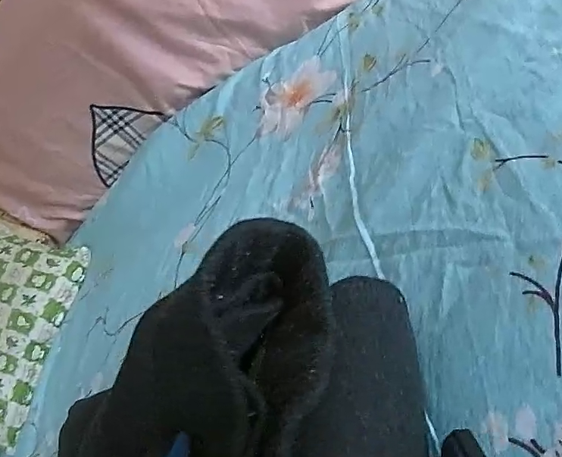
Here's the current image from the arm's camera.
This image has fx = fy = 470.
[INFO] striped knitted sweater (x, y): no striped knitted sweater in view
[INFO] the spot at pixel [389, 272] range from camera: 19.4 cm
[INFO] farther item, the green-checked pillow vs the spot at pixel [38, 222]: the spot at pixel [38, 222]
[INFO] measured depth of the spot at pixel [494, 170]: 17.9 cm
